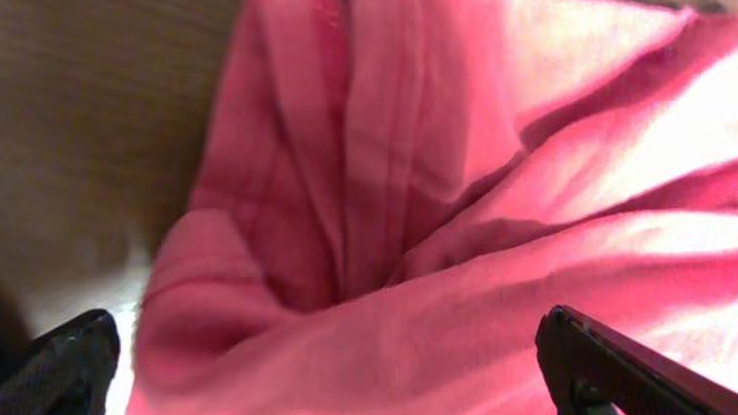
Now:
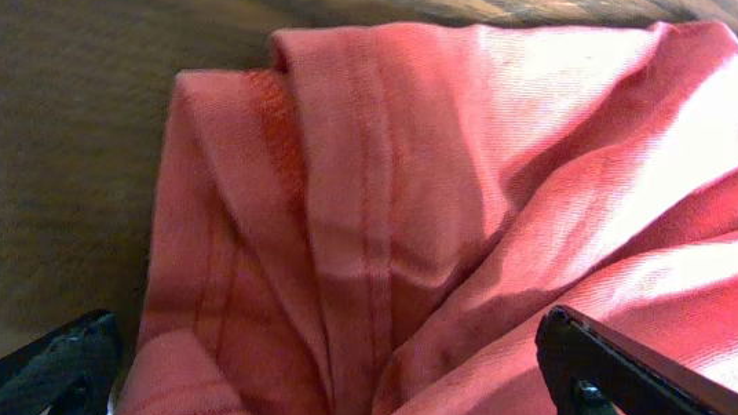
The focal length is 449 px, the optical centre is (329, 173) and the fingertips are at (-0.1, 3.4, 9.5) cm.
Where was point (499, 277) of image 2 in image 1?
[504, 203]
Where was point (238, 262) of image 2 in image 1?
[279, 156]
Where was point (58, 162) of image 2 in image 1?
[150, 47]
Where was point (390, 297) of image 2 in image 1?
[405, 206]
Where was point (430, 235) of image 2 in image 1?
[447, 154]
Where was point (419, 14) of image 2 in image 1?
out of view
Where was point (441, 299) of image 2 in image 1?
[450, 215]
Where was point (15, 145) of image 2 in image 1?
[118, 28]
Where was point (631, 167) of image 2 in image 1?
[637, 127]
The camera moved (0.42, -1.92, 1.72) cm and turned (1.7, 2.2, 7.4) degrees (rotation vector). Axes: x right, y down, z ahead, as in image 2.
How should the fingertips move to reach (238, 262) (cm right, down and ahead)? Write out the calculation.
Same point in image 1: (279, 156)
Lens distortion: small
Without the rotation = (279, 156) rotated by (-1.7, -2.2, -7.4) degrees = (261, 177)
Shift in y = 177 - 262 = -85 px
Pixels from centre = 177 - 173 = 4 px
Depth = (focal length · move down - pixels from centre · move ahead) / shift = (449 · (-1.92) - 4 · 1.72) / (-85) = (-862.08 - 6.88) / (-85) = -868.96 / (-85) = 10.2 cm
Right of the camera = (x - centre x) · depth / focal length = (238 - 329) · 10.2 / 449 = -2.1 cm
Down from the camera = (y - centre y) · depth / focal length = (262 - 173) · 10.2 / 449 = 2.0 cm
Offset = (right, down, depth) - fingertips = (-2.1, 2.0, 10.2) - (-0.1, 3.4, 9.5) = (-2.0, -1.4, 0.7) cm
If I closed now, would that point be between the fingertips? maybe
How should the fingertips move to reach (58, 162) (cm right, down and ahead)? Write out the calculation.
Same point in image 1: (150, 47)
Lens distortion: small
Without the rotation = (150, 47) rotated by (-1.7, -2.2, -7.4) degrees = (117, 85)
Shift in y = 85 - 162 = -77 px
Pixels from centre = 85 - 173 = -88 px
Depth = (focal length · move down - pixels from centre · move ahead) / shift = (449 · (-1.92) - (-88) · 1.72) / (-77) = (-862.08 - (-151.36)) / (-77) = -710.72 / (-77) = 9.2 cm
Right of the camera = (x - centre x) · depth / focal length = (58 - 329) · 9.2 / 449 = -5.6 cm
Down from the camera = (y - centre y) · depth / focal length = (162 - 173) · 9.2 / 449 = -0.2 cm
Offset = (right, down, depth) - fingertips = (-5.6, -0.2, 9.2) - (-0.1, 3.4, 9.5) = (-5.5, -3.6, -0.3) cm
If I closed now, would that point be between the fingertips? no
